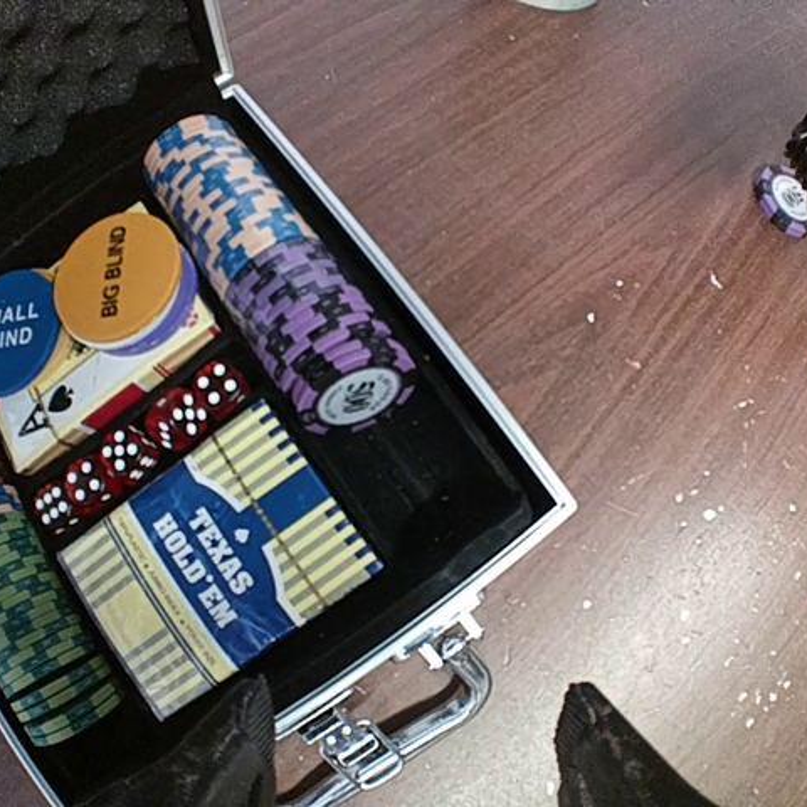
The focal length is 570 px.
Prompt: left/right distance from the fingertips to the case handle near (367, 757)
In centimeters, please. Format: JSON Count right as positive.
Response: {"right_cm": -1.5}

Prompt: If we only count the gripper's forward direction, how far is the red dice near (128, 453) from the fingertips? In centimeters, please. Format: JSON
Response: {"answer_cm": 9.0}

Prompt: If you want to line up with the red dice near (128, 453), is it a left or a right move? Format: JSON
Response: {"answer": "left"}

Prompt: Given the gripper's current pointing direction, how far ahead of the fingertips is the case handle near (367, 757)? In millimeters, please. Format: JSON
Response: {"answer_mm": 39}

